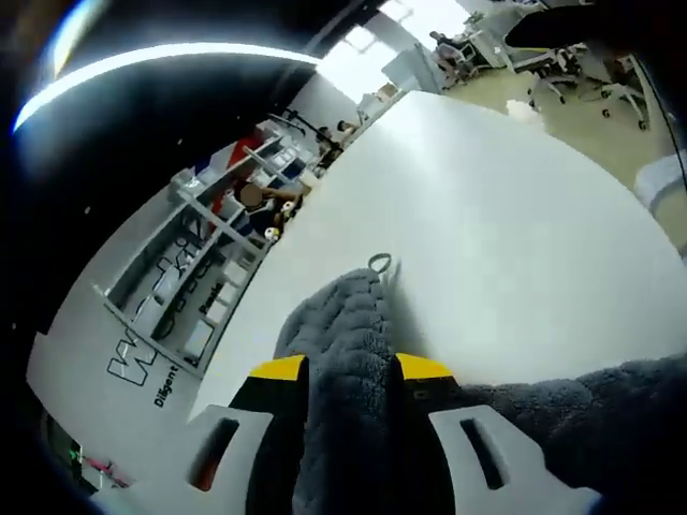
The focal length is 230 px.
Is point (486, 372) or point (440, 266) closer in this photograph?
point (486, 372)

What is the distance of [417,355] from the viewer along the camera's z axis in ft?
0.512

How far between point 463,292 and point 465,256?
33 mm

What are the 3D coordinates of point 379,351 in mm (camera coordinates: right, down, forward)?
(17, 52, 117)

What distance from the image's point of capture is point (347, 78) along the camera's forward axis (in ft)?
14.031

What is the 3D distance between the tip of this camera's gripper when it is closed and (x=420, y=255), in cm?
14.6

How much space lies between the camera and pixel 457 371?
116 millimetres

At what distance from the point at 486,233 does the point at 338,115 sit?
6.048m

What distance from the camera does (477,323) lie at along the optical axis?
0.125m

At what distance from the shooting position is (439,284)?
7.17 inches

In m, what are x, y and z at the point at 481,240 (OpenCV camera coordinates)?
(0.107, -0.013, 0.160)

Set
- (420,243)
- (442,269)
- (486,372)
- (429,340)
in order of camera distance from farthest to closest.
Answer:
(420,243) → (442,269) → (429,340) → (486,372)

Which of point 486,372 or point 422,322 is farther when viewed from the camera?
point 422,322

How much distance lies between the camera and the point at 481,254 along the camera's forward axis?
15.3cm

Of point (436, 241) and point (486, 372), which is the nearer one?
point (486, 372)

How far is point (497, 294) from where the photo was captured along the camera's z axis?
0.122m

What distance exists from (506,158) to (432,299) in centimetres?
16.0

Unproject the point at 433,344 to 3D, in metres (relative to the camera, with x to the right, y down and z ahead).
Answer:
(0.062, 0.064, 0.149)

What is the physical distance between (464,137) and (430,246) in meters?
0.201

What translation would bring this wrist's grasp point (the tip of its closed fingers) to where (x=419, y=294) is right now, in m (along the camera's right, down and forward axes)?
(0.068, -0.016, 0.077)

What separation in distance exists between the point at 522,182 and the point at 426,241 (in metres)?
0.123

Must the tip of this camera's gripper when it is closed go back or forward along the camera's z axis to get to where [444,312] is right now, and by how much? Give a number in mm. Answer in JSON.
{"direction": "forward", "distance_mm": 33}

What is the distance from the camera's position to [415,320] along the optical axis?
0.603 ft

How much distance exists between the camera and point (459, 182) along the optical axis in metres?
0.233

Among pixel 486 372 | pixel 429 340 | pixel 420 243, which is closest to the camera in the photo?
pixel 486 372

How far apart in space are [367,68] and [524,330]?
602.4cm
